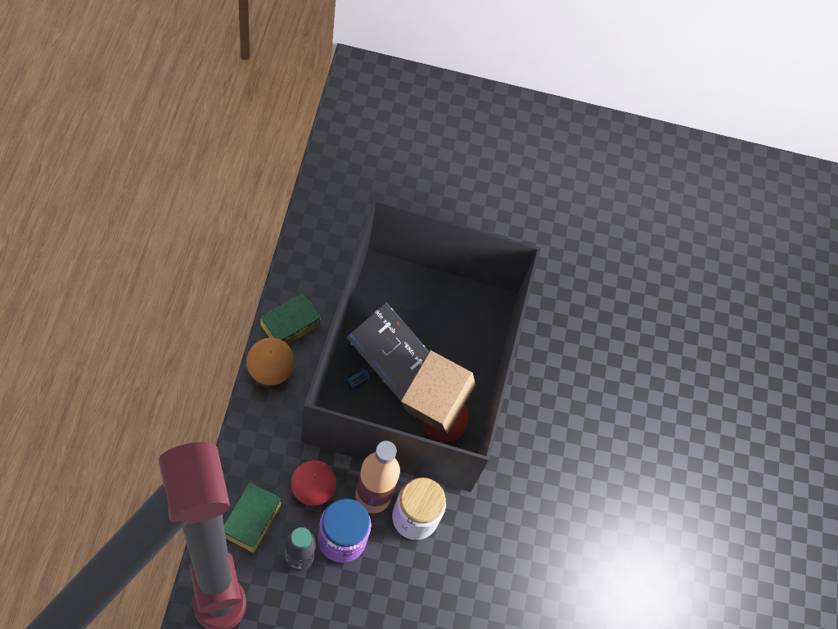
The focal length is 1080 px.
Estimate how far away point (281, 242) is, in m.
1.992
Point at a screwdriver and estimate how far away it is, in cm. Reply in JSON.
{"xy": [358, 377], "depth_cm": 186.2}
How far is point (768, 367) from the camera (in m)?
2.002
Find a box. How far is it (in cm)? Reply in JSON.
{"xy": [439, 391], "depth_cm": 171.3}
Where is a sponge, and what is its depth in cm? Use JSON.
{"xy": [291, 319], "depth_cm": 188.8}
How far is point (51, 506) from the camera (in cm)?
264.0
